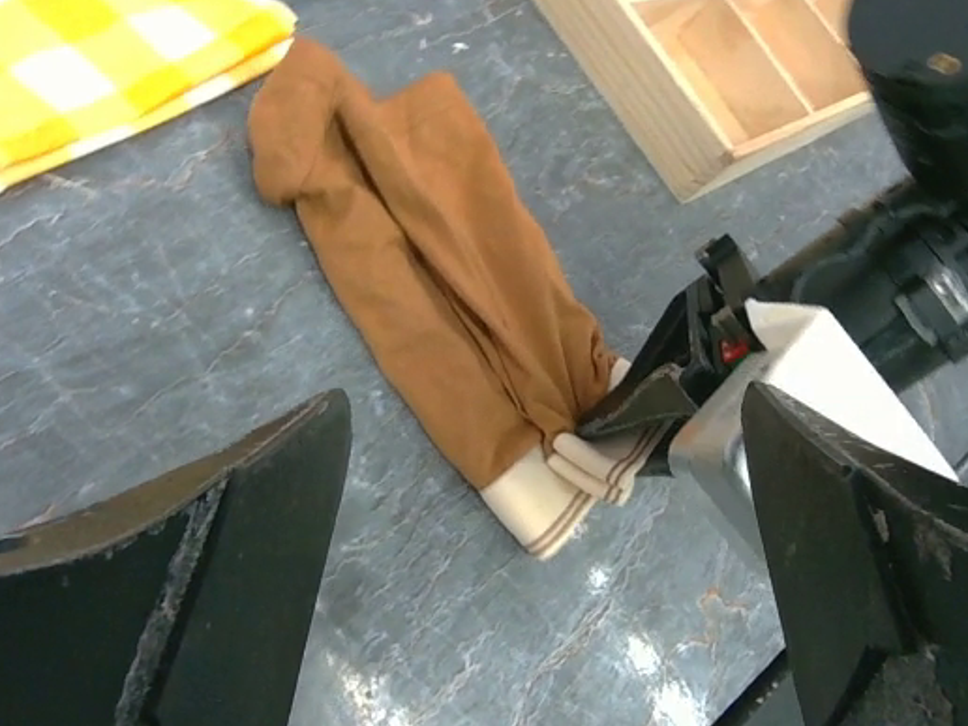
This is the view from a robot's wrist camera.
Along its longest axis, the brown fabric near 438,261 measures 20cm.
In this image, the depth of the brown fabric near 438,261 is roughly 30cm.
